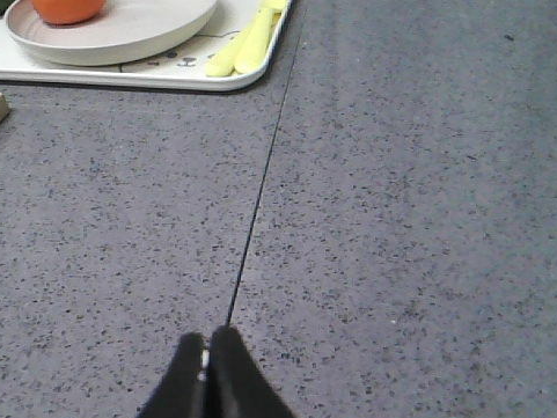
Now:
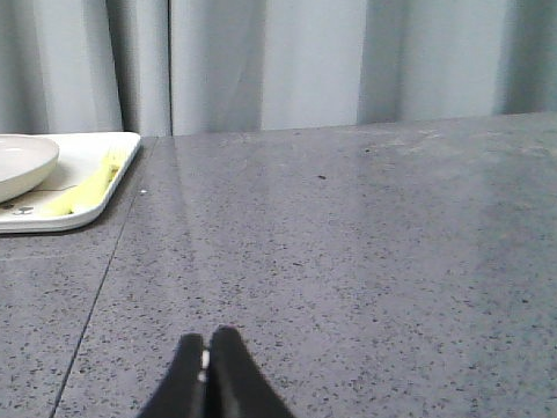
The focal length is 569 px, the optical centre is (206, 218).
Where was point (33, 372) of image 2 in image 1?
[214, 248]
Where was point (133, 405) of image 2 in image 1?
[306, 296]
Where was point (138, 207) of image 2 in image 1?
[300, 65]
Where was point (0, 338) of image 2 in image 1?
[182, 209]
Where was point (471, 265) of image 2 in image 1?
out of view
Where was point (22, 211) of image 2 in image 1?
[186, 62]
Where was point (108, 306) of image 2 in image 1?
[276, 186]
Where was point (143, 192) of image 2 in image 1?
[304, 45]
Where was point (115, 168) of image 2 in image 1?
[276, 12]
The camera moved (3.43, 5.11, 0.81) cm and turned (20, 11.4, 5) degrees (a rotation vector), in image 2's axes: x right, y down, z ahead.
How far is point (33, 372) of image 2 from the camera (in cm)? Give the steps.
Match in image 1: (214, 248)
Lens distortion: small
Corrected for the turn = (214, 248) rotated by (-20, -11.4, -5) degrees = (107, 467)
Parallax in y = 467 − 372 = 95 px
Pixels from centre = 467 − 218 = 249 px
Depth = (focal length × move down − pixels from centre × move ahead) ÷ parallax = (569 × 5.11 − 249 × 0.81) ÷ 95 = (2907.59 − 201.69) ÷ 95 = 2705.9 ÷ 95 = 28.5 cm
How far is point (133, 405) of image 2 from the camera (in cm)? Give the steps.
Match in image 1: (306, 296)
Lens distortion: small
Corrected for the turn = (306, 296) rotated by (-20, -11.4, -5) degrees = (212, 510)
Parallax in y = 510 − 405 = 105 px
Pixels from centre = 510 − 218 = 292 px
Depth = (focal length × move down − pixels from centre × move ahead) ÷ parallax = (569 × 5.11 − 292 × 0.81) ÷ 105 = (2907.59 − 236.52) ÷ 105 = 2671.07 ÷ 105 = 25.4 cm
